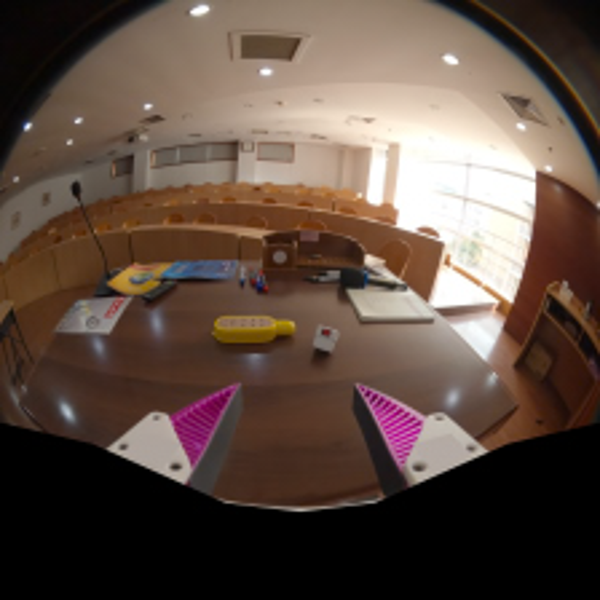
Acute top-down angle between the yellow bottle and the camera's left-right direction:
9 degrees
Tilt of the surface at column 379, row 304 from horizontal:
1 degree
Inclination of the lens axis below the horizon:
28 degrees
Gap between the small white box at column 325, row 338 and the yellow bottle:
61 mm
